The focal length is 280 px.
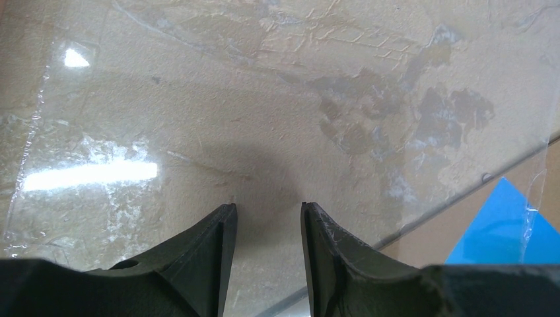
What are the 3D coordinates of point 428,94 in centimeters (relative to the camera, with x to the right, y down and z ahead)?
(9.1, -4.2, 17.8)

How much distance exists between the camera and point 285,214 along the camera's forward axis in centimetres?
16.0

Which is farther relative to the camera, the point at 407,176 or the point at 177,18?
the point at 407,176

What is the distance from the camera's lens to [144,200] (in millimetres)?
141

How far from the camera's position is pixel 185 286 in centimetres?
7.3

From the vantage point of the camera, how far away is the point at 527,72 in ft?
0.644

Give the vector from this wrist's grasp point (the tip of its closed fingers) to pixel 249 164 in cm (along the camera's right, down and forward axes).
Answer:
(-1.1, -2.3, 0.4)

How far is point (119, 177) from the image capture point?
0.137 m

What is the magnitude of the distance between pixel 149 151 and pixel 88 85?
4.0 centimetres

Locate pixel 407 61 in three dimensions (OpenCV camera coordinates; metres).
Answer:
(0.075, -0.061, 0.172)

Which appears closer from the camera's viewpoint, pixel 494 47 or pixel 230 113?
pixel 230 113

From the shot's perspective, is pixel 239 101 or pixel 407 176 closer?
pixel 239 101

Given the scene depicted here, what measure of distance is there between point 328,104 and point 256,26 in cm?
5.7

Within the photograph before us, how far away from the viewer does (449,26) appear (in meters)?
0.178

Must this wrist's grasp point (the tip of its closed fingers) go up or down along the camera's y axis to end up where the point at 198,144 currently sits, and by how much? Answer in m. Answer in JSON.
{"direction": "up", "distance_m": 0.034}

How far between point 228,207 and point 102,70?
0.087m

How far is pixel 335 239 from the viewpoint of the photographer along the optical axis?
3.69 inches

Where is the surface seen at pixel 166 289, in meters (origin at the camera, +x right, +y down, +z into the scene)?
(-0.026, 0.028, 0.061)

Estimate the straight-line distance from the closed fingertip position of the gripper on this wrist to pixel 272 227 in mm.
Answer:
16

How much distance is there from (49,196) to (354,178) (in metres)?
0.156

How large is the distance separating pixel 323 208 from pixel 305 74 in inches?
3.01

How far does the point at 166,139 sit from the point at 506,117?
0.220 m

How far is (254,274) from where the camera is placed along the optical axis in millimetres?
158

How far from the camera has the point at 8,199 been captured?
126mm

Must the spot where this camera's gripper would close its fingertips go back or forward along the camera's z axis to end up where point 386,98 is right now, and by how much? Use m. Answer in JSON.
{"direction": "forward", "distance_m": 0.022}
